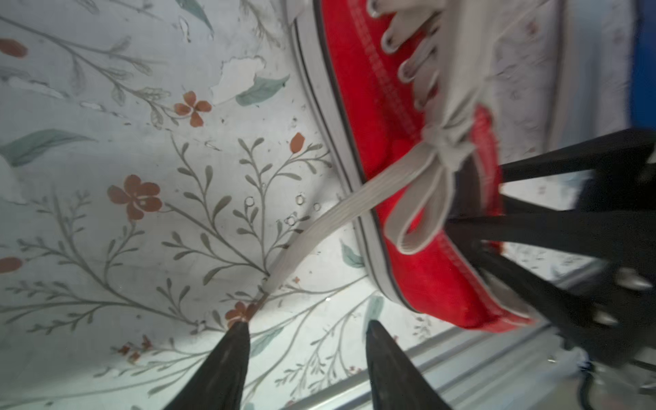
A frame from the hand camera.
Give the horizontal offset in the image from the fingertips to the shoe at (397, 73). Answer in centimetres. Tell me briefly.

Roughly 4.1 cm to the right.

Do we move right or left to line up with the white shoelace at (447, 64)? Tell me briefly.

Hmm, right.

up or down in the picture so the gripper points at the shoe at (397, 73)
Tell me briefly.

Up, as the camera sees it.

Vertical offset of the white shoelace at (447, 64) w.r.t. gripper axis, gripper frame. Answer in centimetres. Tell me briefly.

Approximately 9.2 cm up.

